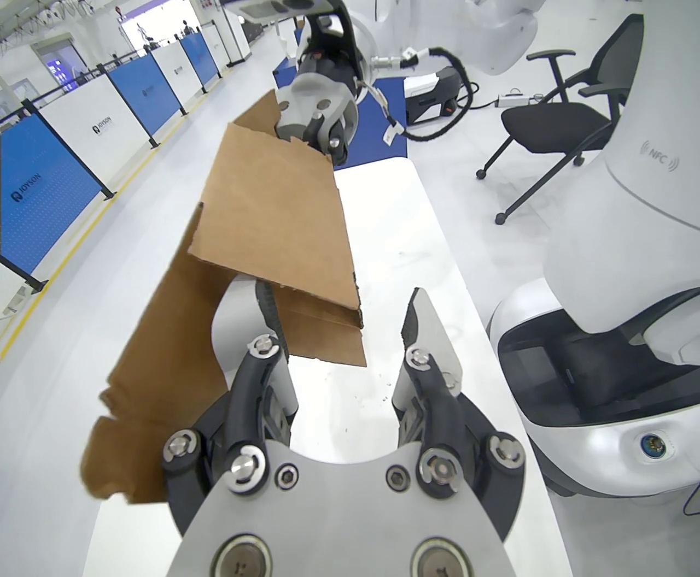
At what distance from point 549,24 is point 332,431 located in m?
5.48

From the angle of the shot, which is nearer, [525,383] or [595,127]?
[525,383]

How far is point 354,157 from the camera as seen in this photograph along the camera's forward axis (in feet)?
5.14

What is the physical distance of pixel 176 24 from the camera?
4612 millimetres

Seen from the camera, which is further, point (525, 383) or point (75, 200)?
point (75, 200)

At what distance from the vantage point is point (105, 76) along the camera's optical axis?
2.91 meters

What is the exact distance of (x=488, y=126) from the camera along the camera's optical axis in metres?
2.01

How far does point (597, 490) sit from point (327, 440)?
662 mm

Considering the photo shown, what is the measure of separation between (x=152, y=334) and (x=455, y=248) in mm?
1445

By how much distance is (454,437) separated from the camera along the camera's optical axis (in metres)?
0.07

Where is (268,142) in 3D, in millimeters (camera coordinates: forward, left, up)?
(166, 46, 99)

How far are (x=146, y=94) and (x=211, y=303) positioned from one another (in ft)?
17.07

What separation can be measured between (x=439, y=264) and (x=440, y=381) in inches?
16.81

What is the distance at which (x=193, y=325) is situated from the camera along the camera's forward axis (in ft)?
0.34

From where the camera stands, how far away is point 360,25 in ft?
0.70

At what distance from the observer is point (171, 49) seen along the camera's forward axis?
12.790 ft

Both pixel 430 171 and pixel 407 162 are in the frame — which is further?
pixel 430 171

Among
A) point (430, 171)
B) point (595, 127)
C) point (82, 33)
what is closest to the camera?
point (595, 127)

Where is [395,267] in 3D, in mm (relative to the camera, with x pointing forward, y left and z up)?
(490, -102, 52)

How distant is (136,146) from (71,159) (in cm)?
101.9

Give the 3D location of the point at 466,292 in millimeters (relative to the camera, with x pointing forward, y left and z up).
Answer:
(426, -206, 6)

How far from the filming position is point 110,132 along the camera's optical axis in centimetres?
303.8

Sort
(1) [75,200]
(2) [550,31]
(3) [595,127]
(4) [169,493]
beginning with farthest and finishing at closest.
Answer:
(2) [550,31] > (1) [75,200] > (3) [595,127] > (4) [169,493]
